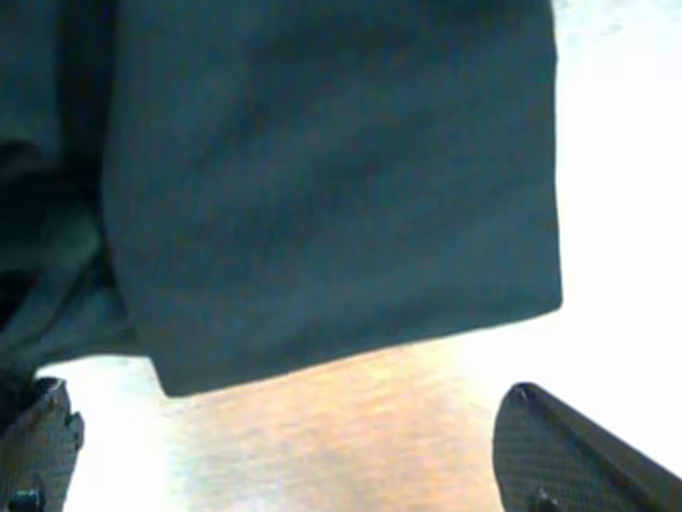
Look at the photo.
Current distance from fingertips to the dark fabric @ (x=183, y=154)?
132 mm
